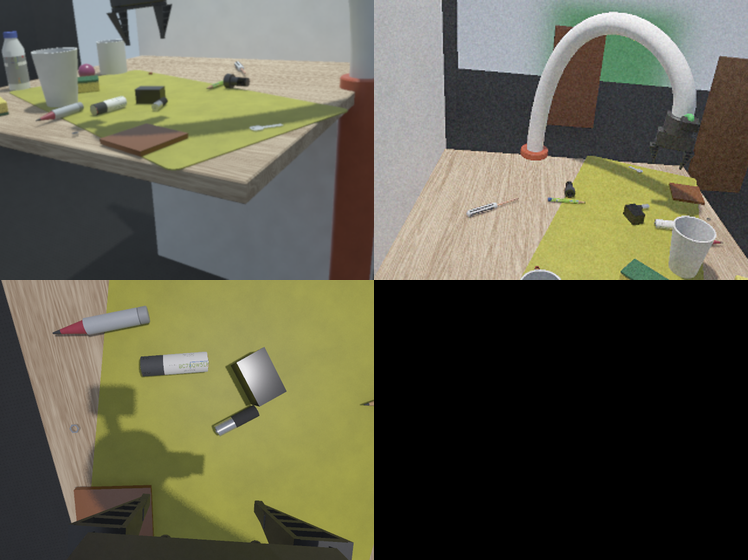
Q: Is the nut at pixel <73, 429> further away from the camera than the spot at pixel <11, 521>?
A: no
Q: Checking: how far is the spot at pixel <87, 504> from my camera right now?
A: 0.268 m
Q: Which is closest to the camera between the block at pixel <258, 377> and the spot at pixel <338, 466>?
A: the block at pixel <258, 377>
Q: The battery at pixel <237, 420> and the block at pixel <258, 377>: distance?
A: 0.051 m
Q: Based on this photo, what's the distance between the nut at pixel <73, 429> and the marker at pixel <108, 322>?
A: 0.126 m
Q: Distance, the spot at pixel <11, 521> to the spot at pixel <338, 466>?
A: 1.472 m
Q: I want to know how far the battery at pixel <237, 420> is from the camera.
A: 0.251 m
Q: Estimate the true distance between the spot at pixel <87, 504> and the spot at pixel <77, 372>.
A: 0.153 m
